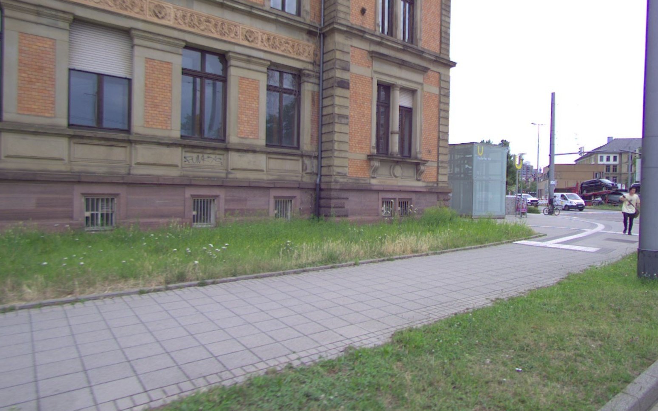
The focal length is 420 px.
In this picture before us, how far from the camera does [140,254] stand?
720cm

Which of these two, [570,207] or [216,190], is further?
[570,207]

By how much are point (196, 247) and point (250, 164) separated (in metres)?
5.13

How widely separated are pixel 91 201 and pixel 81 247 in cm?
398

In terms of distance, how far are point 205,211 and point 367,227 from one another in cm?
469

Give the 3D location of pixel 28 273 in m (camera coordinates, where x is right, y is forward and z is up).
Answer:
(-3.96, 5.81, -0.87)

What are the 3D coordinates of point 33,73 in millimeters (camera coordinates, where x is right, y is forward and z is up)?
(-6736, 9928, 2920)

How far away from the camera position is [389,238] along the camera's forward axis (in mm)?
9157

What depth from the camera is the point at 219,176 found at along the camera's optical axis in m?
12.5

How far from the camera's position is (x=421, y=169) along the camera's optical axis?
640 inches

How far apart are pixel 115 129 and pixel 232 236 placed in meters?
4.65

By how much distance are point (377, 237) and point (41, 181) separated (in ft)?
25.6

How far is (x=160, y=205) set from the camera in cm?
1156

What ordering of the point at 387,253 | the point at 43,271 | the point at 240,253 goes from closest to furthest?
the point at 43,271, the point at 240,253, the point at 387,253

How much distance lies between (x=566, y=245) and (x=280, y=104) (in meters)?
11.2

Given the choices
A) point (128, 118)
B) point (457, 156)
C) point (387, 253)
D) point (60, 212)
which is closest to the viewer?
point (387, 253)

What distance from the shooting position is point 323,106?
563 inches

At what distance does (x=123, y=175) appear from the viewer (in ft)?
35.8

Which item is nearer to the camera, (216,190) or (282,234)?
(282,234)

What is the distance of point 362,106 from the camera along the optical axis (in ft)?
48.1

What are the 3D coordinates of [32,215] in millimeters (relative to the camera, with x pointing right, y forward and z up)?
(-6733, 9974, -204)

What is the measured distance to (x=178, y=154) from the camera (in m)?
11.8

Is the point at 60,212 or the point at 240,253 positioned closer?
the point at 240,253
